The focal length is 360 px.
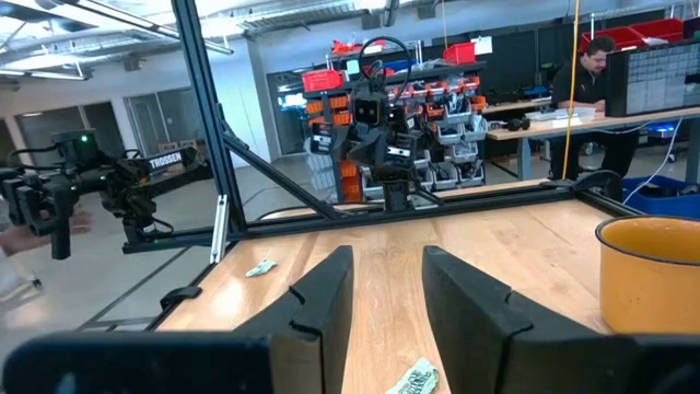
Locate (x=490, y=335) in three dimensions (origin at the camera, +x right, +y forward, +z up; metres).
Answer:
(0.025, 0.064, -0.025)

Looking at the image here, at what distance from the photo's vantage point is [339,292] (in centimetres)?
7.4

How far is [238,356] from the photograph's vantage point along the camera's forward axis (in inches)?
1.39

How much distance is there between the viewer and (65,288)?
9.128ft

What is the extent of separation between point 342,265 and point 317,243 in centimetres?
60.5

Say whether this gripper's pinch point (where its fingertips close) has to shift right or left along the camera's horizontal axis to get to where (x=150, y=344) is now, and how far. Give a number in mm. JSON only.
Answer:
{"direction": "left", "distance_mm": 31}

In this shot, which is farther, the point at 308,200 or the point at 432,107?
the point at 432,107

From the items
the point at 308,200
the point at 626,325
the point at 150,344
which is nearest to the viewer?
the point at 150,344

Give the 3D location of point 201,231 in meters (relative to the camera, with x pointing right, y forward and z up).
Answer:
(-0.336, 0.797, -0.074)

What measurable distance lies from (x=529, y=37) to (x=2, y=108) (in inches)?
265.85

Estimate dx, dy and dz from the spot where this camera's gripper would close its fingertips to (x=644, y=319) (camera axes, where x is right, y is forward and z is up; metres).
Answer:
(0.249, 0.201, -0.088)

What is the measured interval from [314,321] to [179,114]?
5.730 metres

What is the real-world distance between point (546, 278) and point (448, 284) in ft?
1.450

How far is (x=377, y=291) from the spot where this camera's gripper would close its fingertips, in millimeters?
391

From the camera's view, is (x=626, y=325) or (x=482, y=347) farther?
(x=626, y=325)

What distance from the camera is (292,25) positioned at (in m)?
4.875

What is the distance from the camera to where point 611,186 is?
68.5cm

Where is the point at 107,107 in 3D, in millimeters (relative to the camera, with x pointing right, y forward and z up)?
(-3433, 4957, 1281)

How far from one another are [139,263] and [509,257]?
10.871ft

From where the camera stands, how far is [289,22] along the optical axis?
4780 millimetres

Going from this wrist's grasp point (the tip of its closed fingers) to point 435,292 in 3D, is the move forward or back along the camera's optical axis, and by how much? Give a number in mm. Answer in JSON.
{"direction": "back", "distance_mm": 18}

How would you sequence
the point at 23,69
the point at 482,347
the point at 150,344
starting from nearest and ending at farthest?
the point at 150,344
the point at 482,347
the point at 23,69

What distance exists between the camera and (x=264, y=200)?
11.173 feet

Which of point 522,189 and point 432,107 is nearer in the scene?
point 522,189

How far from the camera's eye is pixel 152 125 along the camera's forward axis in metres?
5.086

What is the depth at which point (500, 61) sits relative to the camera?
401.3 centimetres

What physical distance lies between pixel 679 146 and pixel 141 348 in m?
3.661
